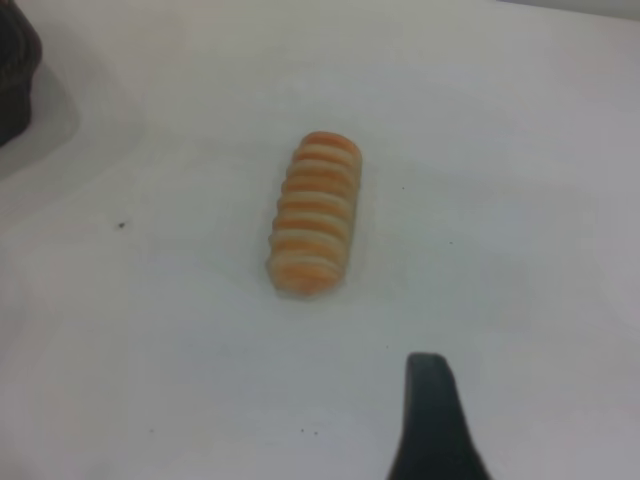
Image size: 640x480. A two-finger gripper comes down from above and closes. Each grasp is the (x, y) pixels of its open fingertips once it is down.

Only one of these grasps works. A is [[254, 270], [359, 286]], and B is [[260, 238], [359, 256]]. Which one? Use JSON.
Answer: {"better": "B", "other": "off_balance"}

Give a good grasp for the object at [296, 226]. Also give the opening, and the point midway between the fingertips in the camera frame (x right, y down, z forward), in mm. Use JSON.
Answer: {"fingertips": [[266, 207], [366, 224]], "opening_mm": 86, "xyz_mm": [1, -25, 510]}

